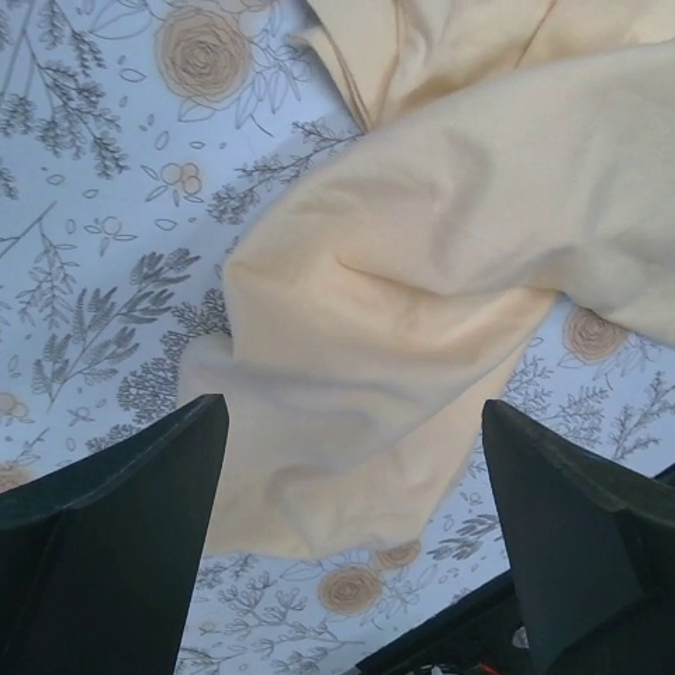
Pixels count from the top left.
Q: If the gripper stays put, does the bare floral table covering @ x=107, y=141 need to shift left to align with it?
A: No
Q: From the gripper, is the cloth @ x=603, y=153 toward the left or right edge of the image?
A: Right
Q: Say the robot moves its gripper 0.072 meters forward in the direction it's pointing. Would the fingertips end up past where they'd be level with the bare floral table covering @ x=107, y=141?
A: No
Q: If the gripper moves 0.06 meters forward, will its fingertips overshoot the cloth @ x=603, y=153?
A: No
